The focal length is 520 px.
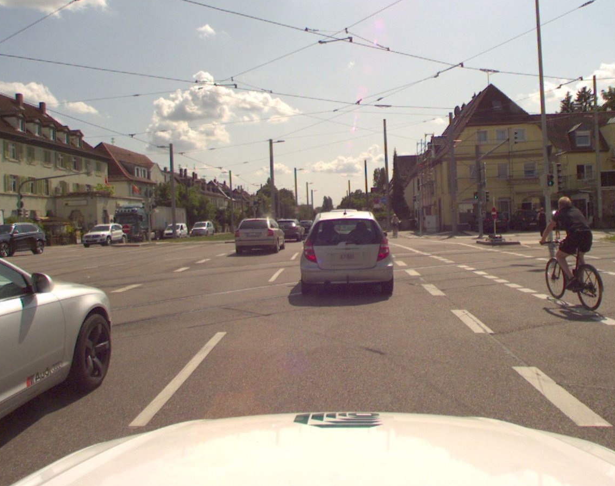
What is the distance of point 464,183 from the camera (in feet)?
143

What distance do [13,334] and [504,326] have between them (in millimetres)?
5534

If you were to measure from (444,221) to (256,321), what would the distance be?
38.8 m

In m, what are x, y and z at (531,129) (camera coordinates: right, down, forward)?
(19.06, -9.49, 42.98)

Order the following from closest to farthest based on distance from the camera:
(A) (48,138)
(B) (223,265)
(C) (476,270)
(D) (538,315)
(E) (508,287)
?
1. (D) (538,315)
2. (E) (508,287)
3. (C) (476,270)
4. (B) (223,265)
5. (A) (48,138)

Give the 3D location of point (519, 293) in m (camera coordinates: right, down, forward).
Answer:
(3.97, 0.91, 9.60)

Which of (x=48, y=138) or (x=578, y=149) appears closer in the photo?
(x=578, y=149)

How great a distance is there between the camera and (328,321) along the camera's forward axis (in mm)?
7346

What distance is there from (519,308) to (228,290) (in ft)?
19.2

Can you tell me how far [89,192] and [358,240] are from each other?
170 feet

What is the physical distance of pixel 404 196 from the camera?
2572 inches

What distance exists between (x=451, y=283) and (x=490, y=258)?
6337 millimetres

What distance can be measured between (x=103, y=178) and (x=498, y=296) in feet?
215

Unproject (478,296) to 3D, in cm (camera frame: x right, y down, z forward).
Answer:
(312, 95, 939)

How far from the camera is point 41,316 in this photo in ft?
13.1

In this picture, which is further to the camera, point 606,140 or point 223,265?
point 606,140

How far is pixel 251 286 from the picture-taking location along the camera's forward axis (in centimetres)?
1161

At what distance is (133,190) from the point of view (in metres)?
67.1

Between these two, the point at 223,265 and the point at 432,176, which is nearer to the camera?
the point at 223,265

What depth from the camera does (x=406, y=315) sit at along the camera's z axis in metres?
7.81

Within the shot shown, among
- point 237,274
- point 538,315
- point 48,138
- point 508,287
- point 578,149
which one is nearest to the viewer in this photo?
point 538,315

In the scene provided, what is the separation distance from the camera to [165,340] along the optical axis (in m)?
6.54

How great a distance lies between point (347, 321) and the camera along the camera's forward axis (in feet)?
24.3
